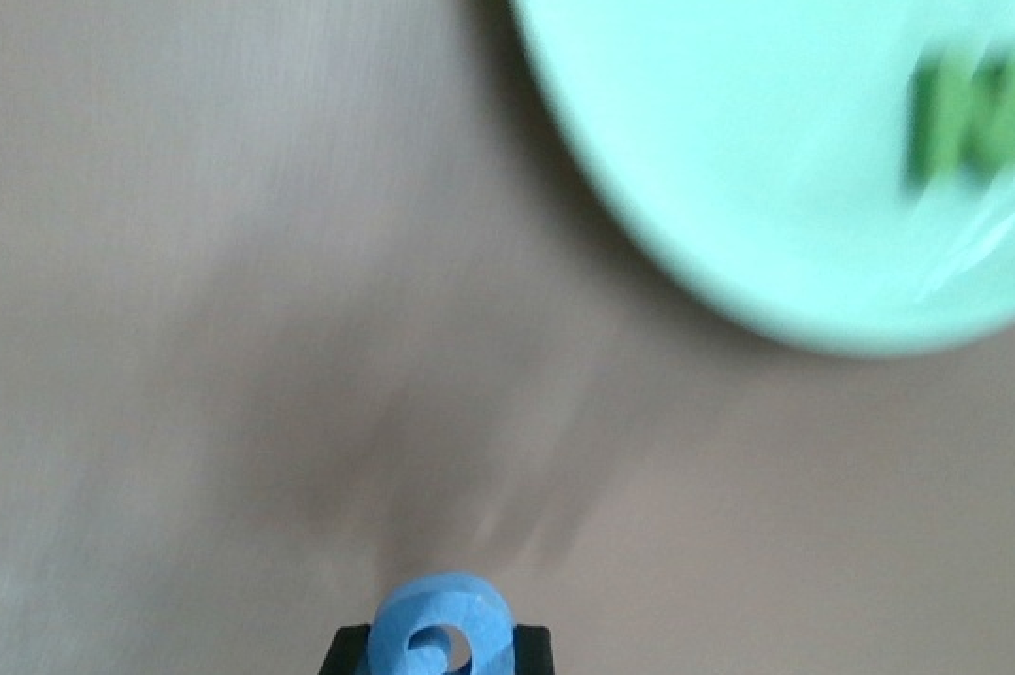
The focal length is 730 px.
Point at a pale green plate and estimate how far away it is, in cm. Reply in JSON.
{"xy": [731, 153], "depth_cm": 17.5}
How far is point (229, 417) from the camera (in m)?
0.165
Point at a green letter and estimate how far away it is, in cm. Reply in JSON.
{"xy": [974, 117], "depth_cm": 18.6}
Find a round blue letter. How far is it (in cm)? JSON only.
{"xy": [438, 625], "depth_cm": 15.5}
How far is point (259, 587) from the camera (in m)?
0.175
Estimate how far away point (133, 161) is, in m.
0.149
